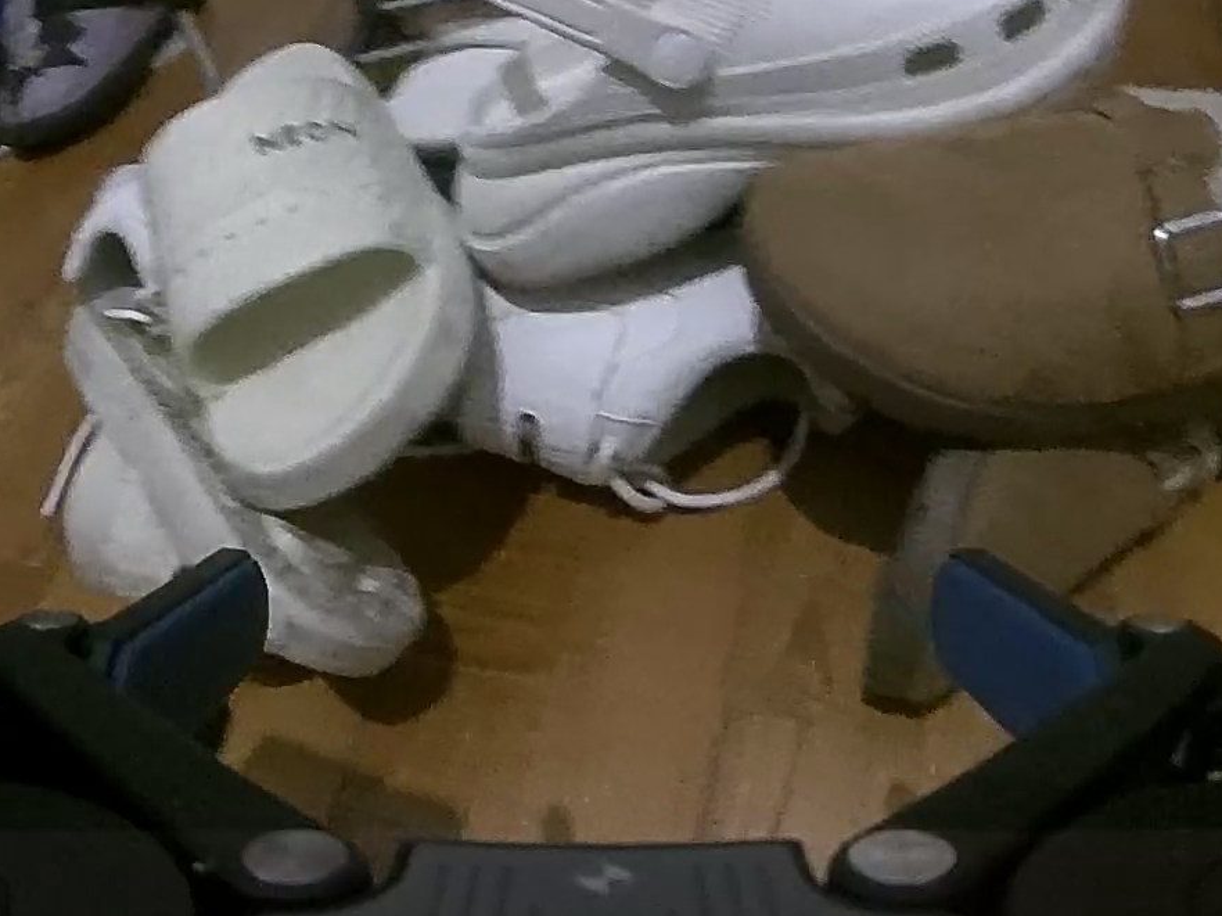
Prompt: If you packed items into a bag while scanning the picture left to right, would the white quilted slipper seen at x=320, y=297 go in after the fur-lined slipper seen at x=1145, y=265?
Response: no

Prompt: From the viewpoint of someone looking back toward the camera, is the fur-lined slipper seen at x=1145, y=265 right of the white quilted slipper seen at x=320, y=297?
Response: no

